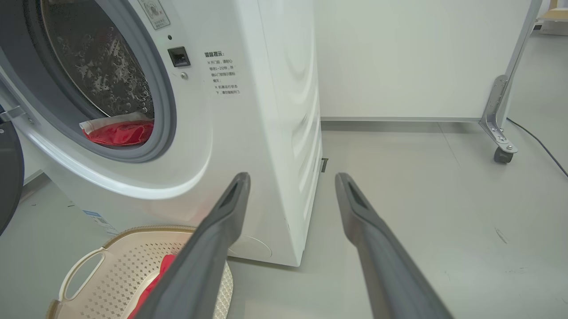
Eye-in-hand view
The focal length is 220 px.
Range to the basket @ (111, 274)? Report lengths in centimetres. Leave out the unit. Answer: 45.0
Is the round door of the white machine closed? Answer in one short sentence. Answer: No, the door is open.
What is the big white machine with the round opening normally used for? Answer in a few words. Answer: Washing clothes
If you measured from the camera, how much farther would the caster @ (501, 153) be than point (196, 103)? Report lengths in centimetres. Leave out the unit. Answer: 34.7
Given point (244, 275) and the red clothes @ (117, 132), return the one closer to the camera. Answer: red clothes @ (117, 132)
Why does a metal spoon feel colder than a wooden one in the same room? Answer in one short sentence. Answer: Metal conducts heat away from your hand faster than wood does.
What distance separates point (116, 267) from the camera? Report lengths in centimetres. Leave out the unit. Answer: 46.0
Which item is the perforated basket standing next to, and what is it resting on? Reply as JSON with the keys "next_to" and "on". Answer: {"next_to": "washing machine", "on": "floor"}
